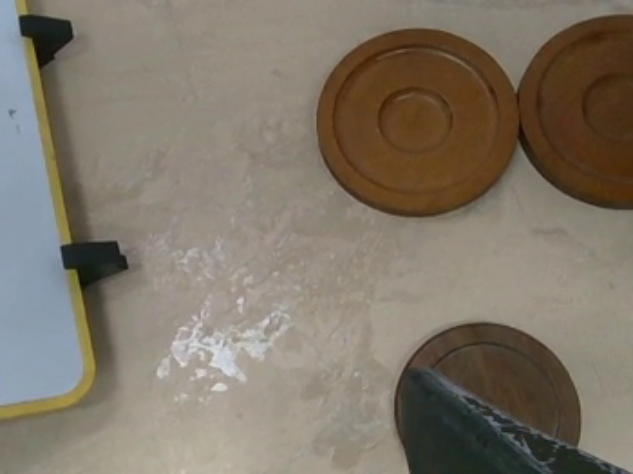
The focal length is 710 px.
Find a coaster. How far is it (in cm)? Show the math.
Position in the image: (416, 107)
Endpoints: (319, 122), (518, 122)
Size in pixels = 518 − 319 = 199 px
Actual size ≈ 10.7 cm
Depth = focal length × actual size ÷ size in pixels = 710 × 10.7 ÷ 199 = 38.2 cm
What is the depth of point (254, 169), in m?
0.41
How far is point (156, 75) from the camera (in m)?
0.43
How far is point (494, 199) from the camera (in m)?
0.38
